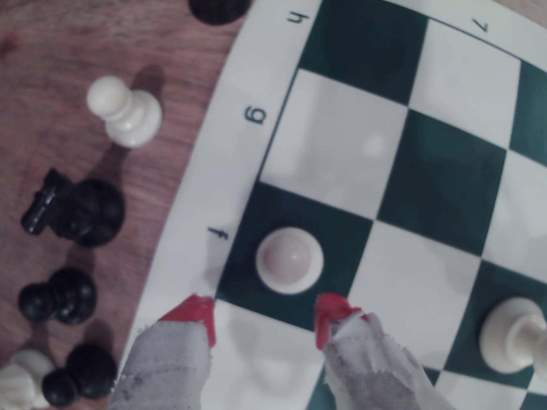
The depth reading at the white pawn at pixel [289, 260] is 0.127 meters.
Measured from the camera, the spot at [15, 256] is 0.144 meters away.
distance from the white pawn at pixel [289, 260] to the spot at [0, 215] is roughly 0.108 meters
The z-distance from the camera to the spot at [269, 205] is 0.140 meters.
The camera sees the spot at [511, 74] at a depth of 0.141 meters.
